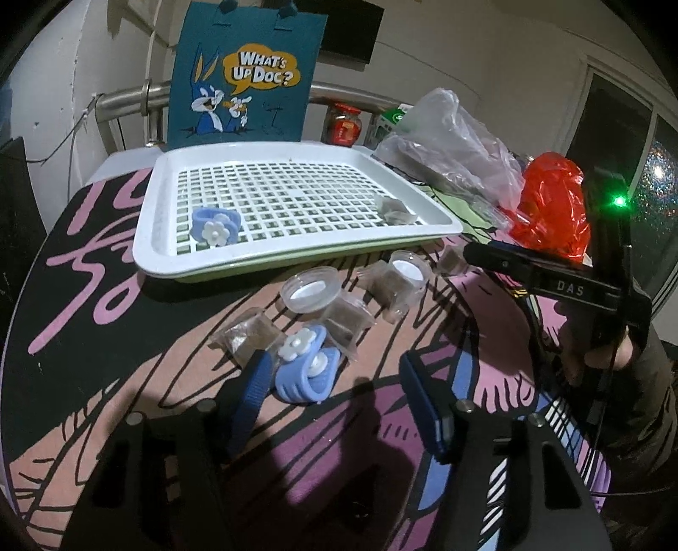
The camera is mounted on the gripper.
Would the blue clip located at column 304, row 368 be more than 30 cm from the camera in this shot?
No.

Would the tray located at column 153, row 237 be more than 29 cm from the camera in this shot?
No.

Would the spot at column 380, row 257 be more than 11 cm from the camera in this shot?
Yes.

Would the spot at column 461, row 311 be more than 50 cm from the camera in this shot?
No.

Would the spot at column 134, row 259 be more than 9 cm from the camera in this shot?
Yes.

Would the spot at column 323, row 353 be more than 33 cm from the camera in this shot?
No.

